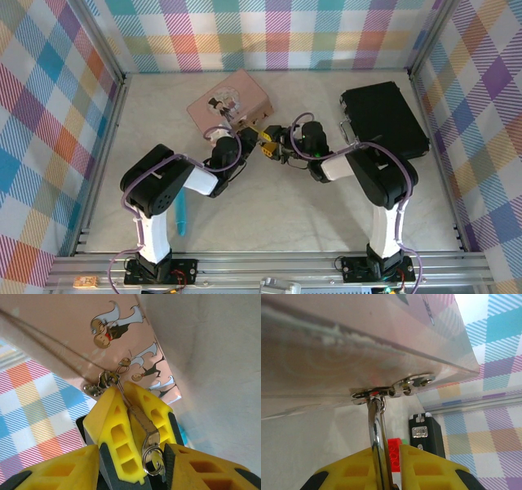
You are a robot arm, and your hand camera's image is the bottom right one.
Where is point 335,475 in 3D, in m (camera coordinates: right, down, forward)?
(-0.020, 0.032, 0.060)

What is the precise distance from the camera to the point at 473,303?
1.246 feet

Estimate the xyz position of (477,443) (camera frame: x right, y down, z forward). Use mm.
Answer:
(368, 213, 663)

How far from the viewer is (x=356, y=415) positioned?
0.22m

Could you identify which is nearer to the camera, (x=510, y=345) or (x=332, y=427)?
(x=332, y=427)

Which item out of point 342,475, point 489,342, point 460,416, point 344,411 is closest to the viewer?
point 342,475

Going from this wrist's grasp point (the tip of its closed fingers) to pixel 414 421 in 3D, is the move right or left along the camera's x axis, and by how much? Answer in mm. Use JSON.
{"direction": "right", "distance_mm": 68}

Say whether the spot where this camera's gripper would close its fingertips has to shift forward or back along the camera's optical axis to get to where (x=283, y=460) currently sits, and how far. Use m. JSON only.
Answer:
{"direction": "forward", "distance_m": 0.029}

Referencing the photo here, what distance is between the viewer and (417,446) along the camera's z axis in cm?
41.5

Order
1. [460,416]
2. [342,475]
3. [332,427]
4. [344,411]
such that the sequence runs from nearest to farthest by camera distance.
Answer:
[342,475], [332,427], [344,411], [460,416]

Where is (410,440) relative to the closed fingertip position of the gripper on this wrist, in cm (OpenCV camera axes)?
(5.8, 9.5, 34.0)

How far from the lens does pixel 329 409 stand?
177mm

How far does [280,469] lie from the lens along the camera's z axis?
11.8 cm

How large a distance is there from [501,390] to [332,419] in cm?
71.7

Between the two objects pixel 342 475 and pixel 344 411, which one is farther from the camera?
pixel 344 411

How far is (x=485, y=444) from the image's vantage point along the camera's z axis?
649 millimetres

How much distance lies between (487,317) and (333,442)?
461 millimetres

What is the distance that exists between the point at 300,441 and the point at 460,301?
0.43 metres

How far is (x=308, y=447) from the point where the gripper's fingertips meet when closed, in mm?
91

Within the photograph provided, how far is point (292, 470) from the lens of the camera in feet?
0.41

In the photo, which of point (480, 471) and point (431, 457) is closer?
point (431, 457)

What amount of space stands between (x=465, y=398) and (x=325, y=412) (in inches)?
27.17

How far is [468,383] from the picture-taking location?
0.63 metres

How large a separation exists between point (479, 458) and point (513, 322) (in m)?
0.50

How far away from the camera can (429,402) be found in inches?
29.66

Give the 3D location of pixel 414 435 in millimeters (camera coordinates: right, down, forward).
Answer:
(68, 115, 425)

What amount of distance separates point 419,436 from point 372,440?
37.6cm
